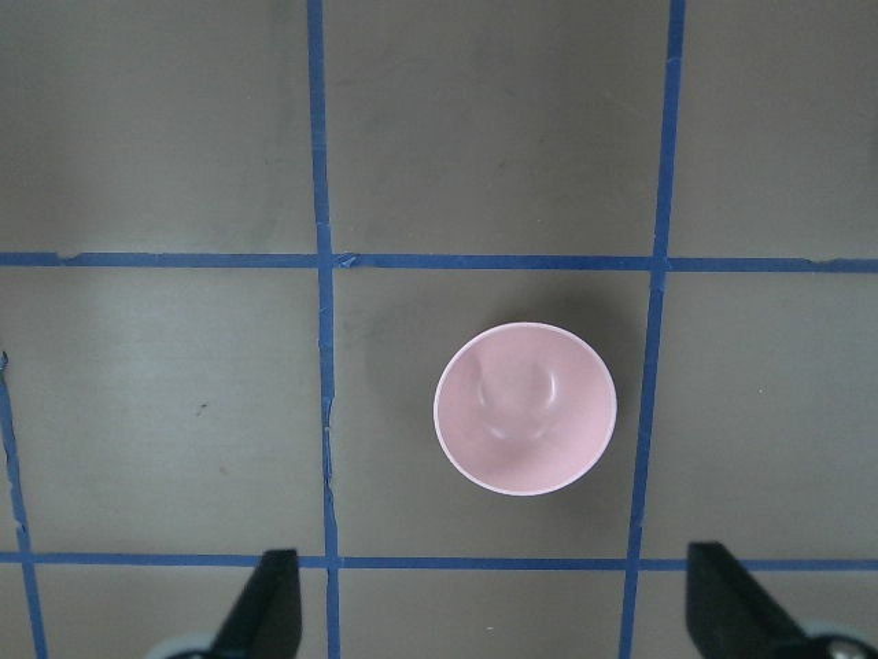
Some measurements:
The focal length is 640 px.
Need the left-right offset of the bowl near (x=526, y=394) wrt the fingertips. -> right: 4.7 centimetres
